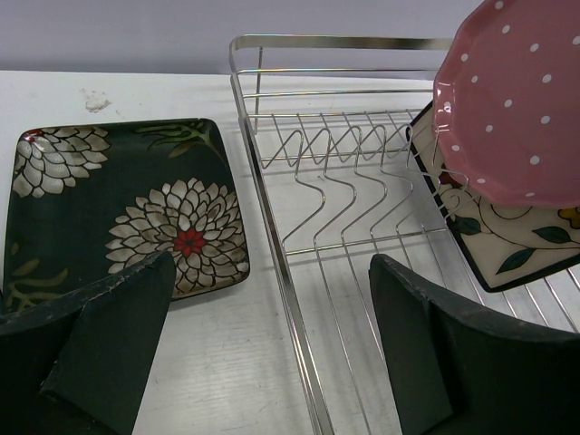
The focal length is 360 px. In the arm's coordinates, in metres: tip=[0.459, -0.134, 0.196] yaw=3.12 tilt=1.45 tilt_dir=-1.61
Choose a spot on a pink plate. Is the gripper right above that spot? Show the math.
Pink plate: at (517, 100)
Spot straight below the gripper: (233, 351)
Offset right in the image ≈ 0.209 m
Offset up in the image ≈ 0.181 m
Image right, in the arm's axes = (cos(yaw), sin(yaw)) = (cos(3.12), sin(3.12)) = (-1.000, 0.022)
Image up, in the arm's axes = (-sin(yaw), cos(yaw)) = (-0.022, -1.000)
Move = offset right × image right + offset up × image up = 0.209 × (-1.000, 0.022) + 0.181 × (-0.022, -1.000) = (-0.213, -0.176) m
Goal = tip + move = (0.459, -0.134) + (-0.213, -0.176) = (0.246, -0.310) m
Distance to move = √((-0.213)² + (-0.176)²) = 0.276 m
Lined up (within 0.02 m)? 0.276 ≥ 0.02, so no
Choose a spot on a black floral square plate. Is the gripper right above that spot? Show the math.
Black floral square plate: at (118, 208)
Spot straight below the gripper: (233, 351)
Offset right in the image ≈ -0.120 m
Offset up in the image ≈ 0.121 m
Image right, in the arm's axes = (cos(yaw), sin(yaw)) = (cos(3.12), sin(3.12)) = (-1.000, 0.022)
Image up, in the arm's axes = (-sin(yaw), cos(yaw)) = (-0.022, -1.000)
Move = offset right × image right + offset up × image up = -0.120 × (-1.000, 0.022) + 0.121 × (-0.022, -1.000) = (0.117, -0.124) m
Goal = tip + move = (0.459, -0.134) + (0.117, -0.124) = (0.576, -0.258) m
Distance to move = √(0.117² + (-0.124)²) = 0.170 m
Lined up (within 0.02 m)? 0.170 ≥ 0.02, so no
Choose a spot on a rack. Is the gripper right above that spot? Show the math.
Rack: at (344, 181)
Spot straight below the gripper: (233, 351)
Offset right in the image ≈ 0.111 m
Offset up in the image ≈ 0.191 m
Image right, in the arm's axes = (cos(yaw), sin(yaw)) = (cos(3.12), sin(3.12)) = (-1.000, 0.022)
Image up, in the arm's axes = (-sin(yaw), cos(yaw)) = (-0.022, -1.000)
Move = offset right × image right + offset up × image up = 0.111 × (-1.000, 0.022) + 0.191 × (-0.022, -1.000) = (-0.115, -0.189) m
Goal = tip + move = (0.459, -0.134) + (-0.115, -0.189) = (0.344, -0.323) m
Distance to move = √((-0.115)² + (-0.189)²) = 0.221 m
Lined up (within 0.02 m)? 0.221 ≥ 0.02, so no
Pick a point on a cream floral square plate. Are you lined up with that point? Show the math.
Cream floral square plate: at (507, 240)
Spot straight below the gripper: (233, 351)
Offset right in the image ≈ 0.238 m
Offset up in the image ≈ 0.094 m
Image right, in the arm's axes = (cos(yaw), sin(yaw)) = (cos(3.12), sin(3.12)) = (-1.000, 0.022)
Image up, in the arm's axes = (-sin(yaw), cos(yaw)) = (-0.022, -1.000)
Move = offset right × image right + offset up × image up = 0.238 × (-1.000, 0.022) + 0.094 × (-0.022, -1.000) = (-0.240, -0.089) m
Goal = tip + move = (0.459, -0.134) + (-0.240, -0.089) = (0.219, -0.223) m
Distance to move = √((-0.240)² + (-0.089)²) = 0.256 m
Lined up (within 0.02 m)? 0.256 ≥ 0.02, so no
